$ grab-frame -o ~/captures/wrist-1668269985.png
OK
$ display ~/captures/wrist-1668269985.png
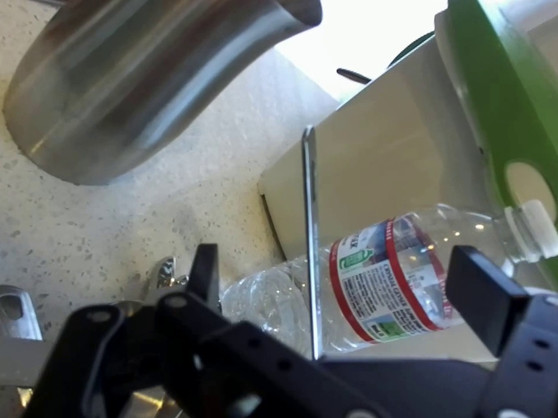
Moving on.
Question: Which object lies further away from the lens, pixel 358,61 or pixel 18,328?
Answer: Pixel 358,61.

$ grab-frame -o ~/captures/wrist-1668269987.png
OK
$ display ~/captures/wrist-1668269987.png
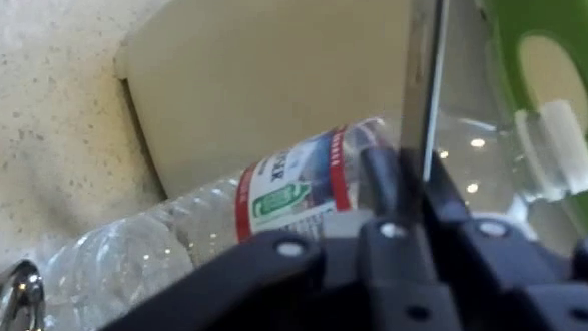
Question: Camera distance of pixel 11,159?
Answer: Approximately 11.2 in.

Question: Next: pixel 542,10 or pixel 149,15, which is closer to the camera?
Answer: Pixel 542,10.

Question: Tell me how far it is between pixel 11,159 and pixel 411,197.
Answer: Approximately 7.7 in.

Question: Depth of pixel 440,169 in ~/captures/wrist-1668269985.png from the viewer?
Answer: Approximately 11.0 in.

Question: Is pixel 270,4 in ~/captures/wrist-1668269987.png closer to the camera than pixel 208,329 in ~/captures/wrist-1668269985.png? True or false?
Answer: False.

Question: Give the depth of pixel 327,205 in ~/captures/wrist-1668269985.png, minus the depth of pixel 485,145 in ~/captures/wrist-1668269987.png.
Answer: 4.6 in.

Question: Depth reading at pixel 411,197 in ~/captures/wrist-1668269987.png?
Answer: Approximately 5.6 in.

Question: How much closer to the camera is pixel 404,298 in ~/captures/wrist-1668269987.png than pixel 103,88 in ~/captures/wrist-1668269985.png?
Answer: 3.5 in.

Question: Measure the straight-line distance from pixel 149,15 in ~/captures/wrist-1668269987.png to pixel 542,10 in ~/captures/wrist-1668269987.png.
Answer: Approximately 9.3 in.

